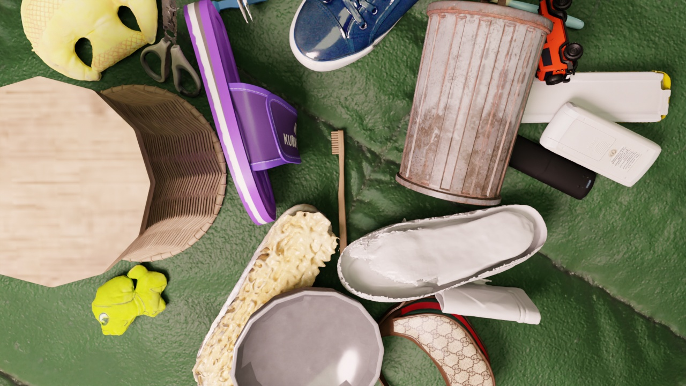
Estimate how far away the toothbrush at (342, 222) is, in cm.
62.3
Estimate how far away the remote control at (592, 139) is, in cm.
58.9
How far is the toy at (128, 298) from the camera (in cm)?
63.2
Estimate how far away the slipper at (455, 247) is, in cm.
59.4
